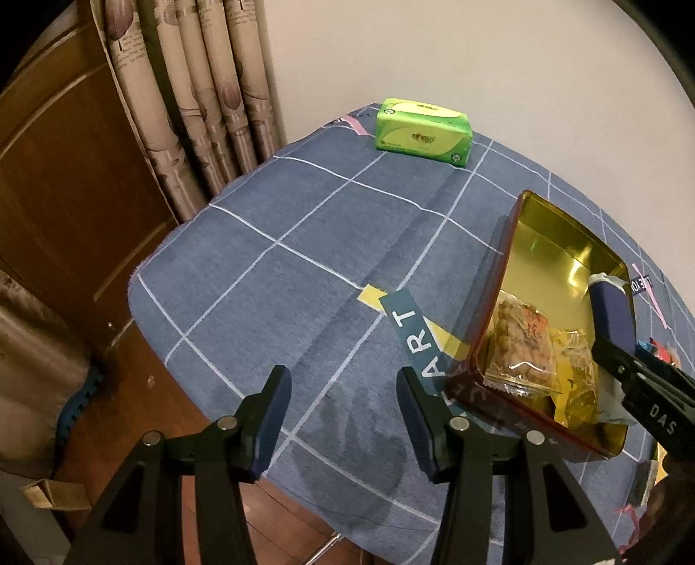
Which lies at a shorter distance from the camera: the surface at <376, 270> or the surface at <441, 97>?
surface at <376, 270>
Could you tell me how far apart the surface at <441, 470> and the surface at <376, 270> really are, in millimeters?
184
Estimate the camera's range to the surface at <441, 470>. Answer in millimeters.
60
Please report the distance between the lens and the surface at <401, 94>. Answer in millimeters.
426
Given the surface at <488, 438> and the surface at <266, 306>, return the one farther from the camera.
surface at <266, 306>
